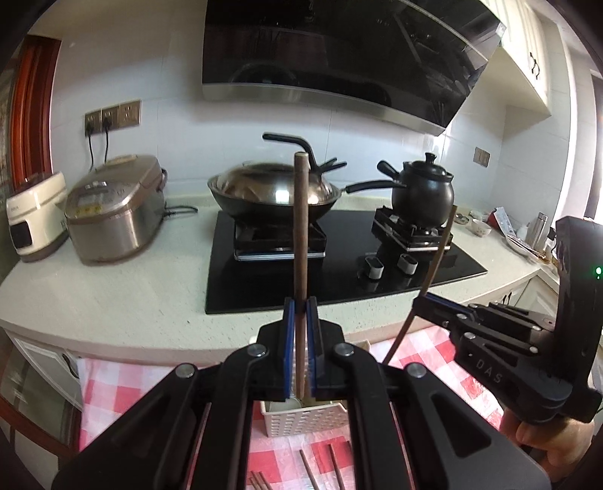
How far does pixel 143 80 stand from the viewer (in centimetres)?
49.3

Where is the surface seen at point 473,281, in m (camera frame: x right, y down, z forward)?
(0.499, 0.097, 0.530)

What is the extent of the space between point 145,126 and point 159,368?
74.3cm

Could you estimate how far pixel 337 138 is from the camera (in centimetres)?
79.0

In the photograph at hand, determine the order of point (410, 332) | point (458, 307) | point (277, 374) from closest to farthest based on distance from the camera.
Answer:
point (277, 374) < point (458, 307) < point (410, 332)

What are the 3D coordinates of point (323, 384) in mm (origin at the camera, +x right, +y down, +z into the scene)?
(8, 46, 68)

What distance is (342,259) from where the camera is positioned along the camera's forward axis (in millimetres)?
557

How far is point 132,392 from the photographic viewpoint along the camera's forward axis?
0.276 m

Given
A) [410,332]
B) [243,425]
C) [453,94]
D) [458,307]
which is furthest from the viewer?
[453,94]

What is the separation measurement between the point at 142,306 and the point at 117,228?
190 millimetres

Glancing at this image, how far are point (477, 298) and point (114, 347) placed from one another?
80.8 cm

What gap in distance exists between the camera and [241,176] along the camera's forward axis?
45.0 centimetres

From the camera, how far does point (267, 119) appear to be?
70.0 centimetres

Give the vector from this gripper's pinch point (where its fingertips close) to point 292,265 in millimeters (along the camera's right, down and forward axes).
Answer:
(-18, 4, 383)

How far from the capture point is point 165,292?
1.290 feet

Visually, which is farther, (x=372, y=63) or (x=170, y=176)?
(x=170, y=176)

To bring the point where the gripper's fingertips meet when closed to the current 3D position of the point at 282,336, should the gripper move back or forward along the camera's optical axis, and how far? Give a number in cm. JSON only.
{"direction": "back", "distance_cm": 4.1}

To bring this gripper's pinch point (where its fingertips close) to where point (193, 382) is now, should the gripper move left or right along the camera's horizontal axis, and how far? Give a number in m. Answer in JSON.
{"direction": "left", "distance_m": 0.035}

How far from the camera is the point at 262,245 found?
0.501 meters

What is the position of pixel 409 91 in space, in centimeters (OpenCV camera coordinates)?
(36.8, -52.9, 59.0)

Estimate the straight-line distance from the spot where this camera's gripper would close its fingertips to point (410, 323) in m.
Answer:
0.118

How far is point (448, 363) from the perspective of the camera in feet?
1.316

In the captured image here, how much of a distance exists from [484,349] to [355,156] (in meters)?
0.870

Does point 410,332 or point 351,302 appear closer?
point 351,302

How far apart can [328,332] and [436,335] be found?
0.536 m

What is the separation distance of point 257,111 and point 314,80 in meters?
0.229
